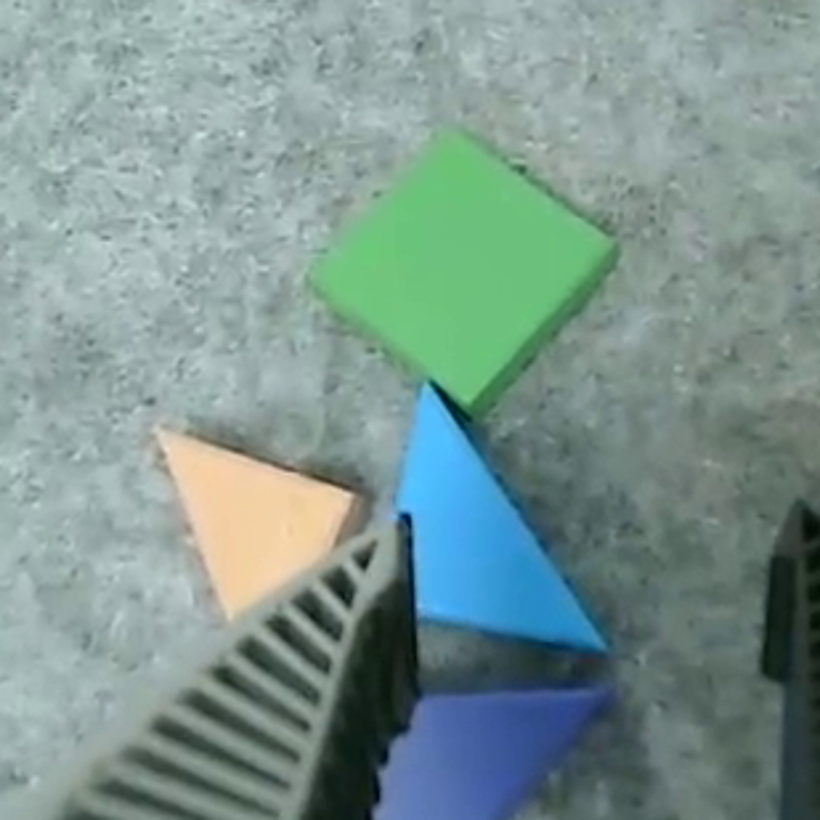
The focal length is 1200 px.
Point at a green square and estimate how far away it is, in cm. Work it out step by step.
Position in the image: (465, 266)
Edge pixels: (371, 199), (550, 332)
Apparent size = √((550 - 371)² + (332 - 199)²) = 223 px
True size ≈ 3.3 cm
Distance = focal length · true size / apparent size = 1200 · 3.3 / 223 = 17.8 cm
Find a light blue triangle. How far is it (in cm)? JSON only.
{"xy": [476, 545], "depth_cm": 15.8}
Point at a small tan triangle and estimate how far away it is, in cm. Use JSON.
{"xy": [248, 516], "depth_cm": 16.2}
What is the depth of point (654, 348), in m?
0.17
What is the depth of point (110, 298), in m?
0.19
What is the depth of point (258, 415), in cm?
17.6
